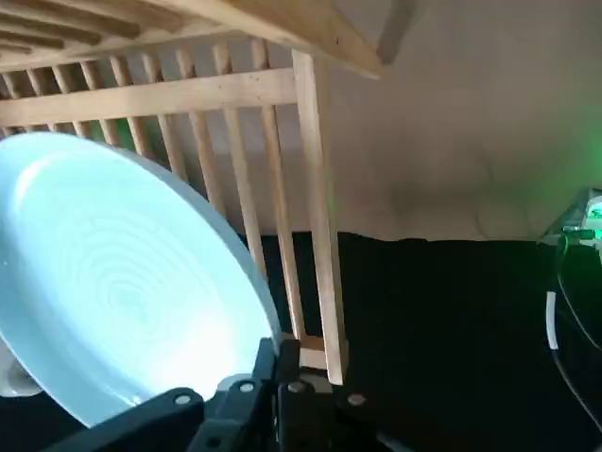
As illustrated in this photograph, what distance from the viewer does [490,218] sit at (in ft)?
1.94

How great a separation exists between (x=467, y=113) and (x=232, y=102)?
11.24 inches

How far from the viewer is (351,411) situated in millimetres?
98

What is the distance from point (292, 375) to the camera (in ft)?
0.39

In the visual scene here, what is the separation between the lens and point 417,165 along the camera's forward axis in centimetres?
48.3

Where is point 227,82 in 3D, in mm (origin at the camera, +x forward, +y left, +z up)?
(194, 39, 76)

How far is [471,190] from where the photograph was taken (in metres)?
0.52

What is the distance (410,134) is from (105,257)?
35.9 centimetres

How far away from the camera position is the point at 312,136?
0.595 ft

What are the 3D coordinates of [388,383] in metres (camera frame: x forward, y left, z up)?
(0.589, -0.142, -0.255)

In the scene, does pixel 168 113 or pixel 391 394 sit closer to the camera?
pixel 168 113

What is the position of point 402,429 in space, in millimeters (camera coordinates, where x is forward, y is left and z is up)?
(89, -25, -50)

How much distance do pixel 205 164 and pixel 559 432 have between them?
22.00 inches

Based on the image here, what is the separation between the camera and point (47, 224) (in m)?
0.17

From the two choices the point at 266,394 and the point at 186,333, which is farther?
the point at 186,333

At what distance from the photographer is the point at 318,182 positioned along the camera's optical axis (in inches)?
7.60

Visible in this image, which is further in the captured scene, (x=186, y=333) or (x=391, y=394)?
(x=391, y=394)

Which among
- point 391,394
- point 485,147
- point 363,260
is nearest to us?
point 485,147

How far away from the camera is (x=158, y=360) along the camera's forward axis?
0.20 meters

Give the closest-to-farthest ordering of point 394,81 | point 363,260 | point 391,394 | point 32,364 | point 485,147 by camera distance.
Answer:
point 32,364 → point 394,81 → point 485,147 → point 391,394 → point 363,260

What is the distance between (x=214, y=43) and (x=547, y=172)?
45.0cm

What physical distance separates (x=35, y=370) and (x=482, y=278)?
0.64 meters

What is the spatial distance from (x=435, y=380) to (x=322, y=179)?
0.50 metres
